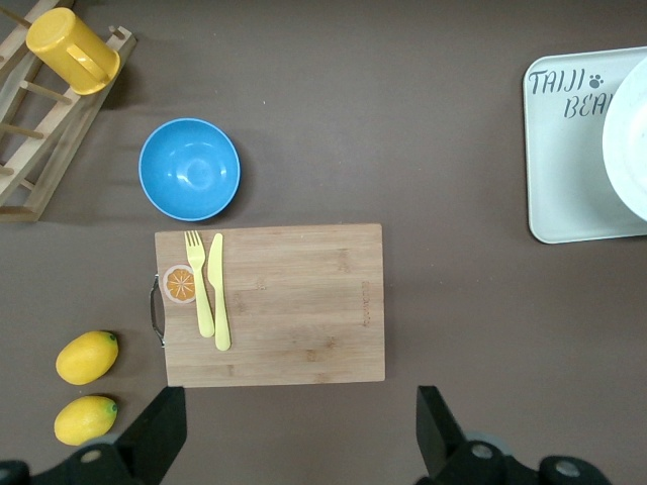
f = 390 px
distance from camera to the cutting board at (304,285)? 57.2 centimetres
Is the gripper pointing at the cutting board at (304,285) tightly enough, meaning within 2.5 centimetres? No
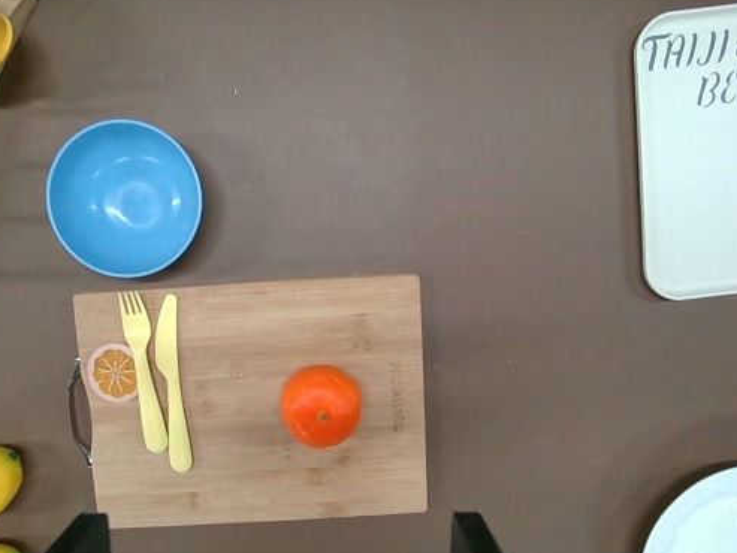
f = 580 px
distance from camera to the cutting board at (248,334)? 55.3 centimetres
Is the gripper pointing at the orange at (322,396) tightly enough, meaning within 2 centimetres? No
